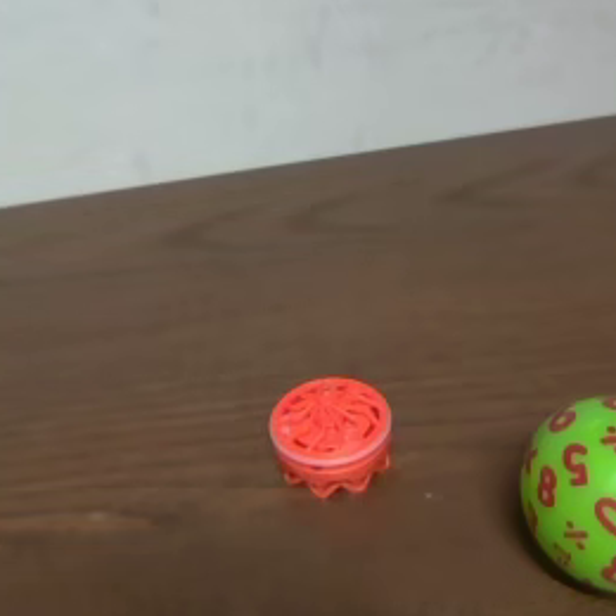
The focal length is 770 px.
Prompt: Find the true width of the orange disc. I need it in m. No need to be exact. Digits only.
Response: 0.05

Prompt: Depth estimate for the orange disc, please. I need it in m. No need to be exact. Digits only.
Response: 0.32

